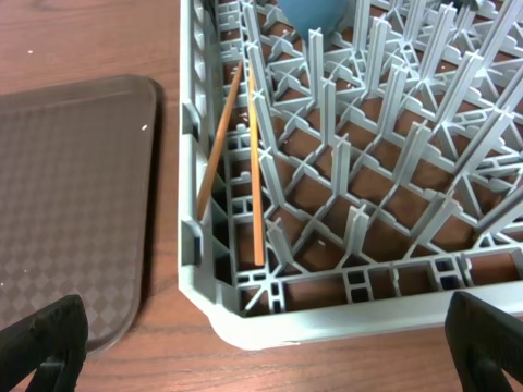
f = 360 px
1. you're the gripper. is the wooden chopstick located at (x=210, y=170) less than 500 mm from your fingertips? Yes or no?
Yes.
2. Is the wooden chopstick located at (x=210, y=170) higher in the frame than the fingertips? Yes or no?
Yes.
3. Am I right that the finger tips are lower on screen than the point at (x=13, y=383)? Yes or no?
No.
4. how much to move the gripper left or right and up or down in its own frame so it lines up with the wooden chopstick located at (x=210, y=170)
Left by 44 mm, then down by 23 mm.
